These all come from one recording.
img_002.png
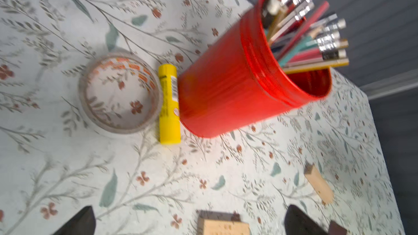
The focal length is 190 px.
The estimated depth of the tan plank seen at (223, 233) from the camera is 239 mm.
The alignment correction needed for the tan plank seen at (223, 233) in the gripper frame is 43 mm to the right and 150 mm down.
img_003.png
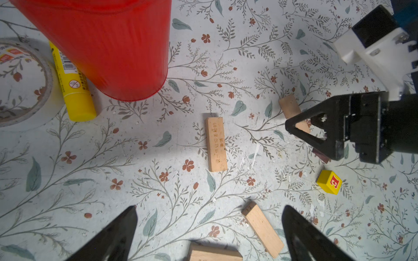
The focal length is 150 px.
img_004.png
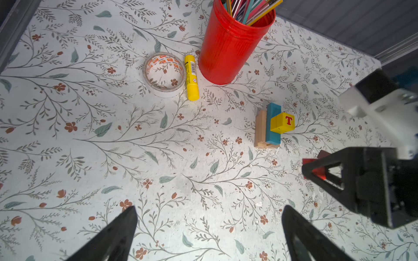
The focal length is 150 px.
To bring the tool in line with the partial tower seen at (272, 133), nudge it right.
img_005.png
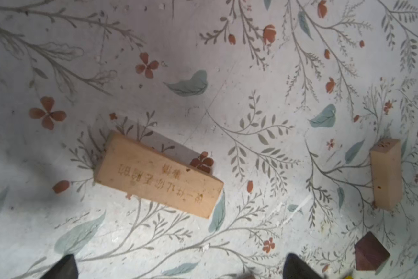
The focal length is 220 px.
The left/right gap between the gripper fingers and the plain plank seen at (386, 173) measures 215 mm to the right.
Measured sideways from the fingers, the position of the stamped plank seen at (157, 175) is 11 mm to the left.
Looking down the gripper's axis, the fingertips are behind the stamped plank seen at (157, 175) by 40 mm.
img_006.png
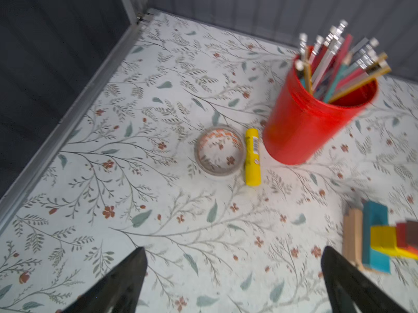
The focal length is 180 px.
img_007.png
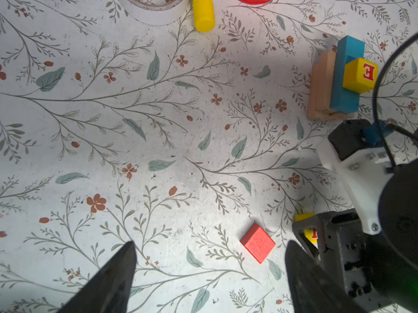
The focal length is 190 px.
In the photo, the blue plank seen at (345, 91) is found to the right of the gripper.
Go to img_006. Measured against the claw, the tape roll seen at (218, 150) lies left.
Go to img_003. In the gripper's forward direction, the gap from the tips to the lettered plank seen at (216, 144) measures 124 mm.
